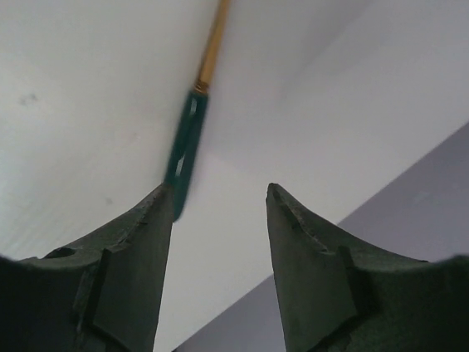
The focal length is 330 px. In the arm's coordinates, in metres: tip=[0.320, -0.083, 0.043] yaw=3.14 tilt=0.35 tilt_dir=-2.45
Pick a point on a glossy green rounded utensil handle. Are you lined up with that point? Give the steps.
Glossy green rounded utensil handle: pixel (181, 164)
Going straight down, the gripper lands at: (201, 144)
Gap right in the image: about -0.012 m
Gap up in the image: about -0.009 m
Image right, in the arm's axes = (cos(yaw), sin(yaw)) = (cos(3.14), sin(3.14)) = (-1.000, 0.002)
Image up, in the arm's axes = (-sin(yaw), cos(yaw)) = (-0.002, -1.000)
Move = gap right * image right + gap up * image up = -0.012 * (-1.000, 0.002) + (-0.009) * (-0.002, -1.000) = (0.012, 0.009) m
New position = tip + move = (0.320, -0.083) + (0.012, 0.009) = (0.332, -0.074) m
Length of the move = sqrt(0.012^2 + 0.009^2) = 0.015 m
Lined up (within 0.02 m)? 0.015 < 0.02, so yes
